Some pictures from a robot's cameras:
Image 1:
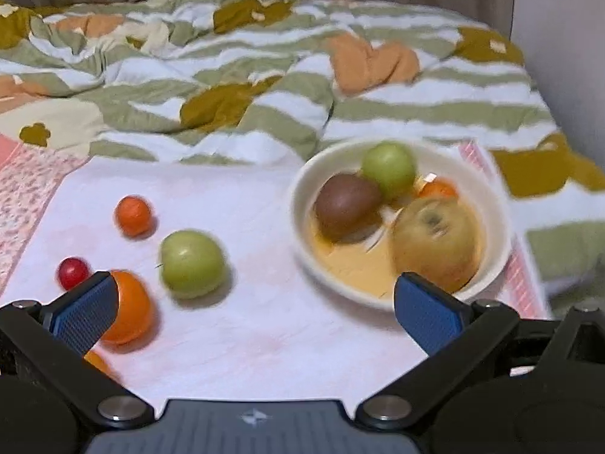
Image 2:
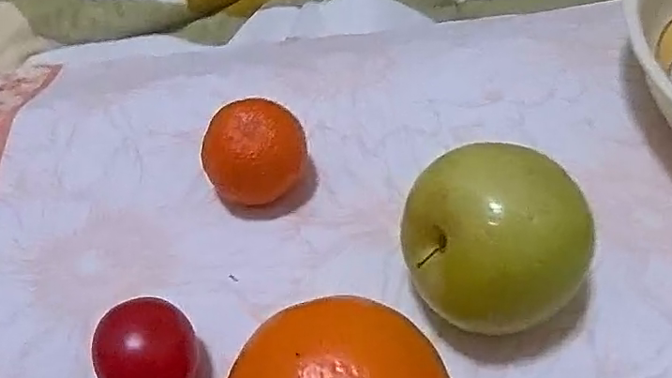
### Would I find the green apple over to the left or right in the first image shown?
left

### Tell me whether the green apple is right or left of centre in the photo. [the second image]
right

